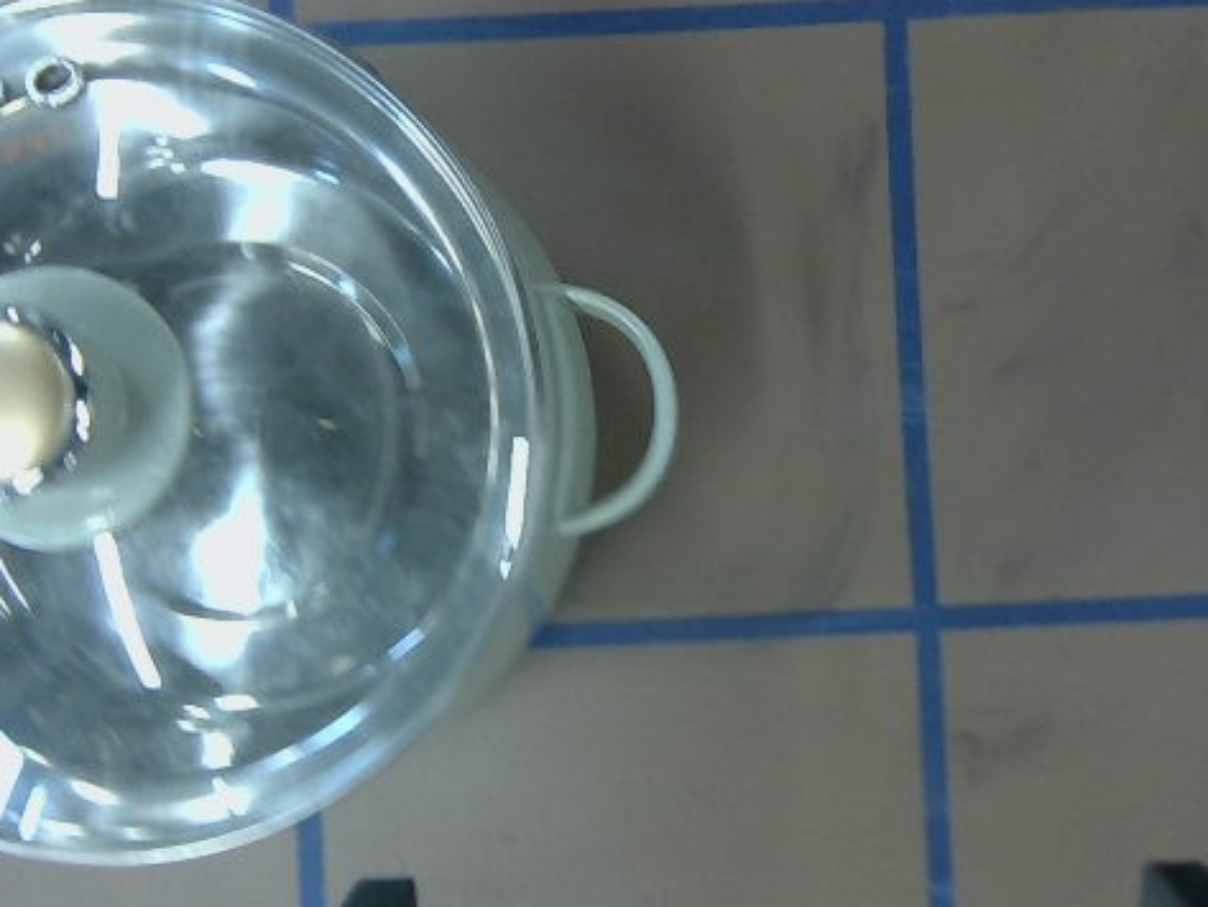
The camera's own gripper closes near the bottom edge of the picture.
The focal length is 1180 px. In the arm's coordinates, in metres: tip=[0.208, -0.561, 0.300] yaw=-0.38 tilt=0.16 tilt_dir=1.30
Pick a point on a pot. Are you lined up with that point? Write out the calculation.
Pot: pixel (231, 438)
Where the gripper would land: (731, 659)
Gap right in the image: about -0.164 m
Gap up in the image: about 0.082 m
Image right, in the arm's axes = (cos(yaw), sin(yaw)) = (cos(-0.38), sin(-0.38)) = (0.929, -0.371)
Image up, in the arm's axes = (-sin(yaw), cos(yaw)) = (0.371, 0.929)
Move = gap right * image right + gap up * image up = -0.164 * (0.929, -0.371) + 0.082 * (0.371, 0.929) = (-0.122, 0.137) m
New position = tip + move = (0.208, -0.561) + (-0.122, 0.137) = (0.086, -0.424) m
Length of the move = sqrt((-0.122)^2 + 0.137^2) = 0.183 m
Lined up (within 0.02 m)? 0.183 >= 0.02, so no
